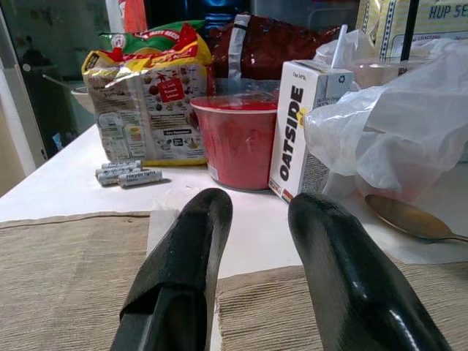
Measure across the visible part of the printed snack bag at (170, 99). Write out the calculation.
Actual size ≈ 15.2 cm
Opposite edges: (96, 121), (213, 88)
Apparent size = √((213 - 96)² + (121 - 88)²) = 122 px
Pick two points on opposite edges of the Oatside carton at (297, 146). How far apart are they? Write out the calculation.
Actual size ≈ 12.3 cm
Opposite edges: (284, 199), (320, 64)
Apparent size = √((320 - 284)² + (199 - 64)²) = 140 px
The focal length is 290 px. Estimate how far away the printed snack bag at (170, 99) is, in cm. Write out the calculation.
Distance = focal length × actual size / apparent size = 290 × 15.2 / 122 = 36.1 cm
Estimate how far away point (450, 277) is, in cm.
18.4
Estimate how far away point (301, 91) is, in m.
0.23
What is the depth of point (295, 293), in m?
0.18
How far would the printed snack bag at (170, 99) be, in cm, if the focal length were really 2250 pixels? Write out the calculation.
Distance = focal length × actual size / apparent size = 2250 × 15.2 / 122 = 280.3 cm
